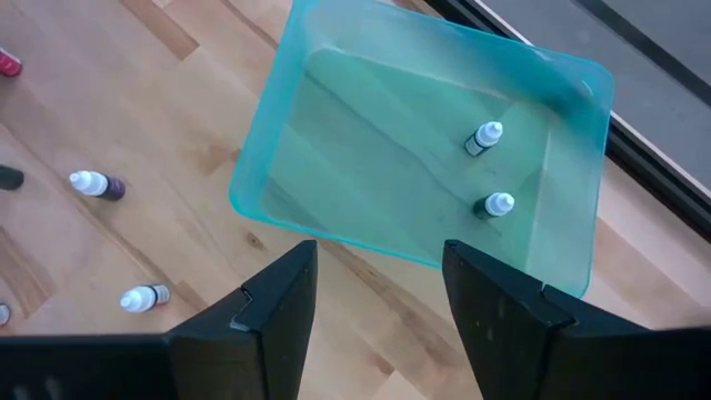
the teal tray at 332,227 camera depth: 31cm
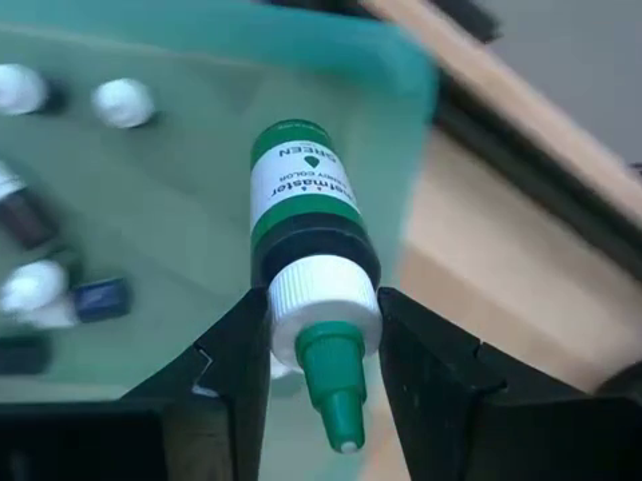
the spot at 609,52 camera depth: 22cm
